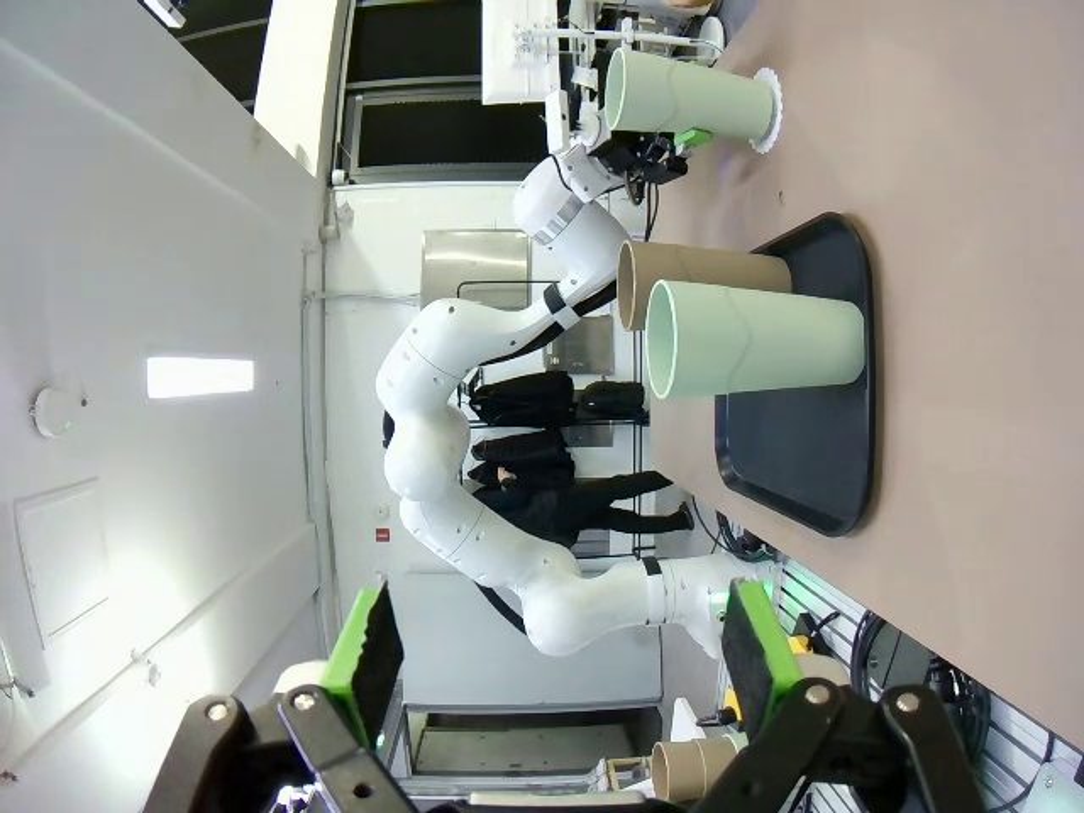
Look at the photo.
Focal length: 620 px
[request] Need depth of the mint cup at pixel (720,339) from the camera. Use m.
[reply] 0.398 metres.
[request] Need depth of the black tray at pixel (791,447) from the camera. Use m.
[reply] 0.554 metres.
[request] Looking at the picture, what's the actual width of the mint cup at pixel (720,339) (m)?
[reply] 0.072 metres wide.
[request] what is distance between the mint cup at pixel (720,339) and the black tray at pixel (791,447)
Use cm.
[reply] Looks like 21.1 centimetres.
